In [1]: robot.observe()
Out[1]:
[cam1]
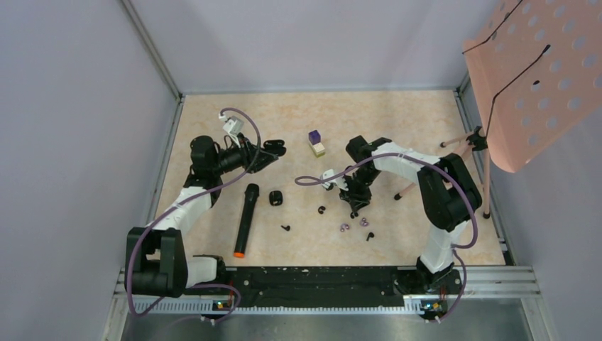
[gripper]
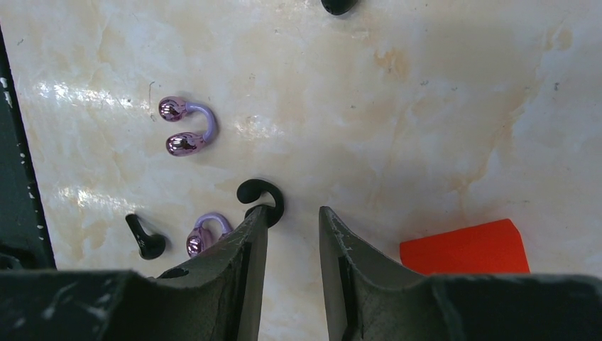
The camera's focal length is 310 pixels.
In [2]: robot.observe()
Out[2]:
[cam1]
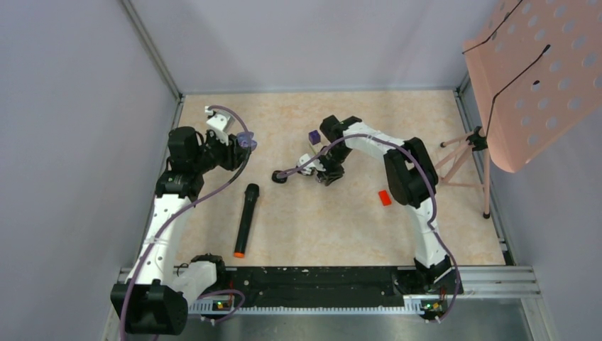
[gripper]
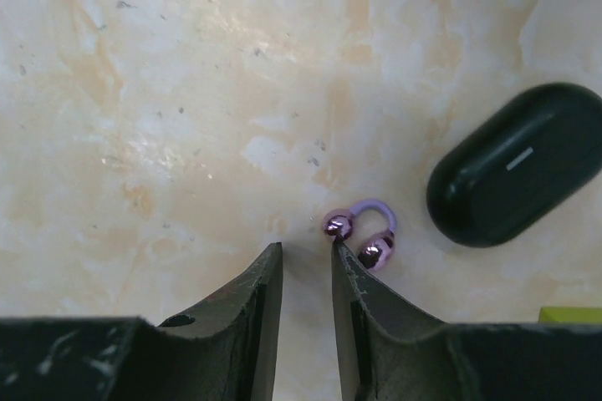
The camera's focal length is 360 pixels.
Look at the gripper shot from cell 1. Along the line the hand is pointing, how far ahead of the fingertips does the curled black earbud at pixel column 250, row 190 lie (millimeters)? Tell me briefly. I'd say 14 mm.
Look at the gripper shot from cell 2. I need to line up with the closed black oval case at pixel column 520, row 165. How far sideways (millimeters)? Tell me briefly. Best guess: 70 mm to the right.
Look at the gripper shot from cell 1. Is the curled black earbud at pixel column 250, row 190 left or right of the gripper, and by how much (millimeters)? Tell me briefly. Estimate: 22 mm to the left.
